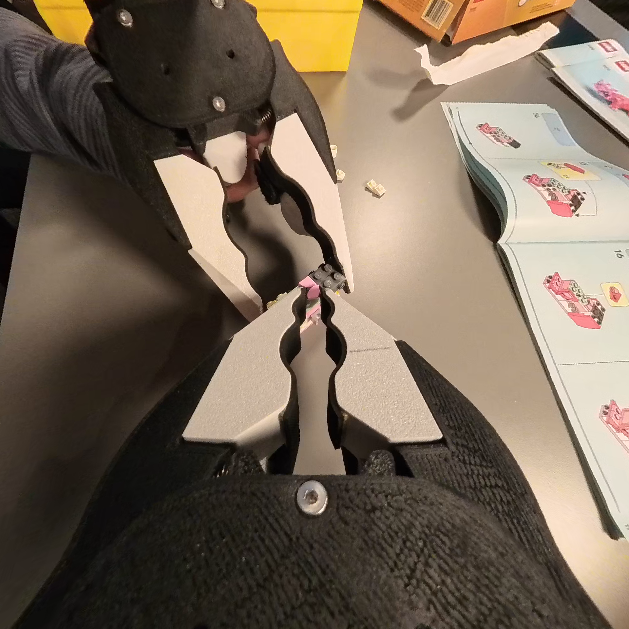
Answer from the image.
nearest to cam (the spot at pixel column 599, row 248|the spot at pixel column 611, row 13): spot at pixel column 599, row 248
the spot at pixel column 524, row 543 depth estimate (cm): 4.7
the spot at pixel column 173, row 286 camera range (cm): 19.0
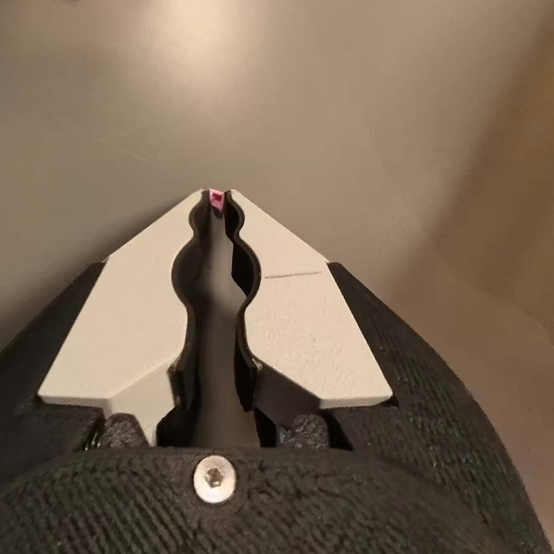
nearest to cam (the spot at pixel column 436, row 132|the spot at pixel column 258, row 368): spot at pixel column 258, row 368
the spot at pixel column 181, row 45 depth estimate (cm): 15.6
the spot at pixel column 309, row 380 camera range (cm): 7.2
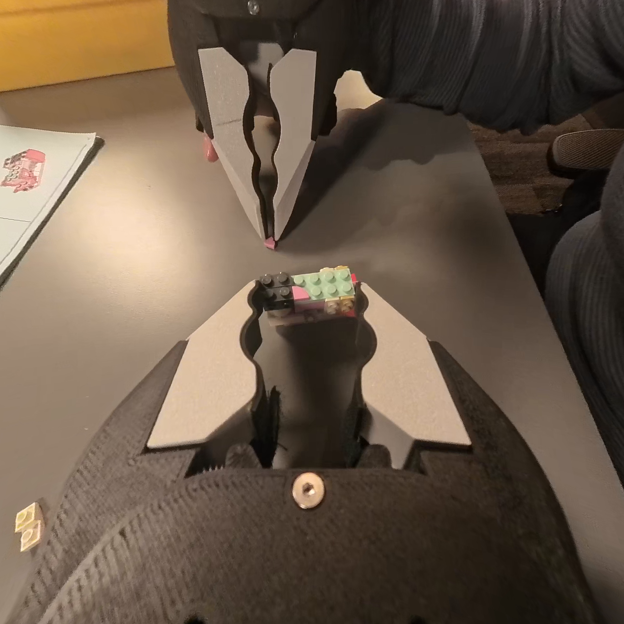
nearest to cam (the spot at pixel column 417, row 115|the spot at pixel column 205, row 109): spot at pixel column 205, row 109
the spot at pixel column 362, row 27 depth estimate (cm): 19.4
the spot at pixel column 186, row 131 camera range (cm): 23.3
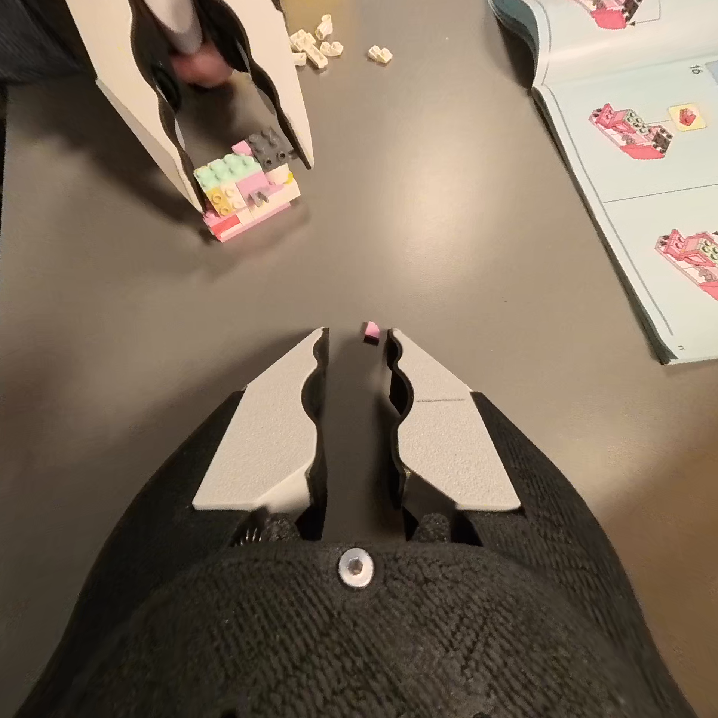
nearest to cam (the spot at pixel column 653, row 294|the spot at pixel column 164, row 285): spot at pixel column 653, row 294
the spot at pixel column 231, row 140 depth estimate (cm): 21.0
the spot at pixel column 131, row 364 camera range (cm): 16.2
